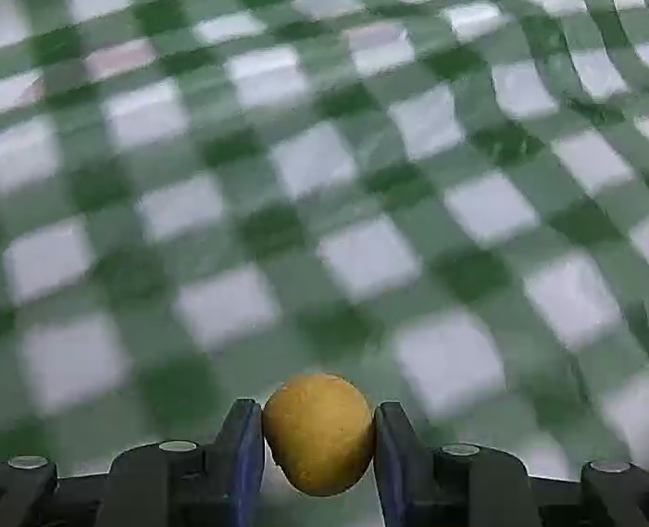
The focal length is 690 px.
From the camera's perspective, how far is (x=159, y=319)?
251mm

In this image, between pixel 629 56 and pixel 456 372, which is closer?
pixel 456 372

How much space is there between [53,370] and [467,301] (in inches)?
6.17

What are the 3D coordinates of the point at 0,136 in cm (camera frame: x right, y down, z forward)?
(-15.3, -5.9, 29.6)

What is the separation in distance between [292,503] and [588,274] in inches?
5.92

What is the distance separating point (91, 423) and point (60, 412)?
1.3 cm

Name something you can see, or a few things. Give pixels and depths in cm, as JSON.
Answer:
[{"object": "green checked cloth", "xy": [249, 50], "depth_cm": 33.6}, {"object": "small yellow-orange round fruit", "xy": [318, 434], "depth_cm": 12.7}]

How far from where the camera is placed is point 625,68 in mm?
363

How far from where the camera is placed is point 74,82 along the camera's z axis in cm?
33.0

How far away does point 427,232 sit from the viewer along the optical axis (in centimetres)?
28.3

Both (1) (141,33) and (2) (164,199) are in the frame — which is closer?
(2) (164,199)

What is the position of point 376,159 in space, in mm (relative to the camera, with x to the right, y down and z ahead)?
(23, -46, 306)

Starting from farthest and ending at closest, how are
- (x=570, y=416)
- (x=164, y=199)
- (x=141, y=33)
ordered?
(x=141, y=33) > (x=164, y=199) > (x=570, y=416)

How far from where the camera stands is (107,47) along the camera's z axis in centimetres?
35.3

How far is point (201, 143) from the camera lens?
12.12 inches

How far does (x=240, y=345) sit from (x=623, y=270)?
159mm

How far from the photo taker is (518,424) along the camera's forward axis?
229 mm

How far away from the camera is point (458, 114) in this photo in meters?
0.33
